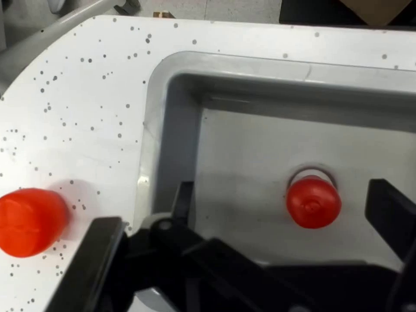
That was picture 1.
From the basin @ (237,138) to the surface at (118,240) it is 7 inches.
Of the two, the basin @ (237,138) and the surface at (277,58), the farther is the basin @ (237,138).
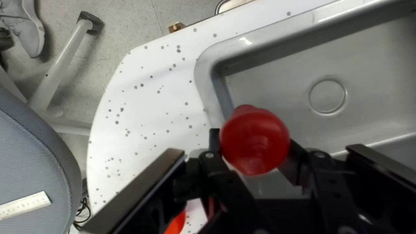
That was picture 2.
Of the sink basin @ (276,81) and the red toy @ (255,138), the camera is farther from the sink basin.
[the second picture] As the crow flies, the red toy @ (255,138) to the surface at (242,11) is 5 inches.
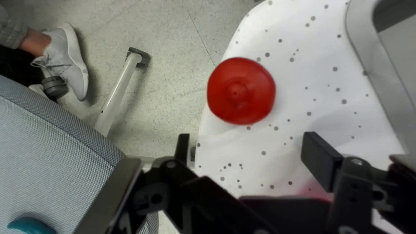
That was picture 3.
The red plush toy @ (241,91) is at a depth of 6 inches.
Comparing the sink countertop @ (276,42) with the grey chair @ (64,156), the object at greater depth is the grey chair.
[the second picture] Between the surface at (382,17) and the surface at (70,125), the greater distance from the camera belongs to the surface at (70,125).
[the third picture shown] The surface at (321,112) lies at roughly 6 inches from the camera.
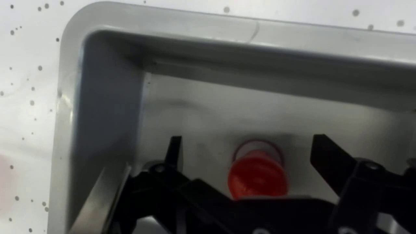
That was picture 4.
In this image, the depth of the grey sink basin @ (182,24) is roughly 5 inches.
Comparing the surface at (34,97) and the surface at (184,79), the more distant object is the surface at (34,97).
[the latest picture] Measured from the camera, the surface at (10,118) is 10 inches away.
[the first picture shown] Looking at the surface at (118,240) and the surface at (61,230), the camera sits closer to the surface at (118,240).
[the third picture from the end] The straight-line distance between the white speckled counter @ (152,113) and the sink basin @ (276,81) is 6 inches.
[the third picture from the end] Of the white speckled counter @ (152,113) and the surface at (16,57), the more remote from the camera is the surface at (16,57).
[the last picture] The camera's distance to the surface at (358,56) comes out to 5 inches.
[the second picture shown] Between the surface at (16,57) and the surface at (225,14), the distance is 35 inches.
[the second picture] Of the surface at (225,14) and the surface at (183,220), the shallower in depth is the surface at (225,14).
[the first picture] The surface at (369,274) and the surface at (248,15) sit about 28 inches from each other.
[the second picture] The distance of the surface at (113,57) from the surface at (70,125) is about 10 inches.
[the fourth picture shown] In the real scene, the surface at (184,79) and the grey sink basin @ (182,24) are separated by 3 inches, point to point.
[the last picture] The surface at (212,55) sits 6 inches from the camera.
